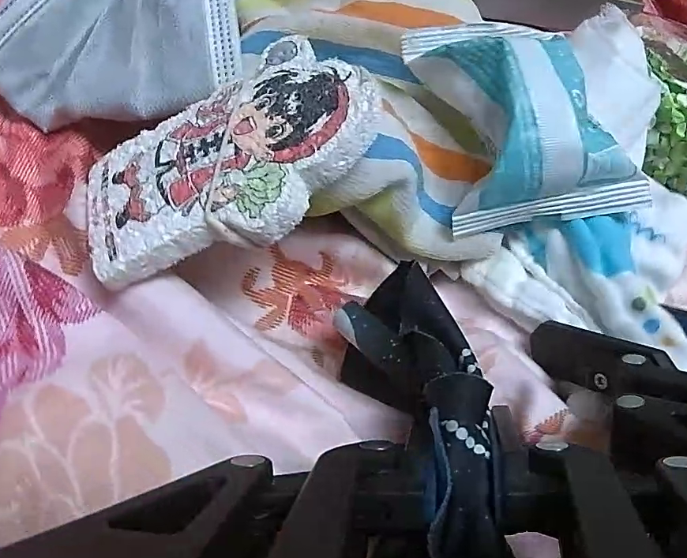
Q: What is the depth value of the cartoon pouch at (229, 162) (centimetres)? Format: JSON
A: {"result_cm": 16.8}
Q: How far does the point at (193, 428) lie from the point of view of this shot (centimetres)? Format: JSON
A: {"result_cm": 14.1}
Q: Judging by depth only, is the point at (13, 511) nearer to the viewer than the floral bedspread at (61, 368)? Format: JSON
A: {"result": true}
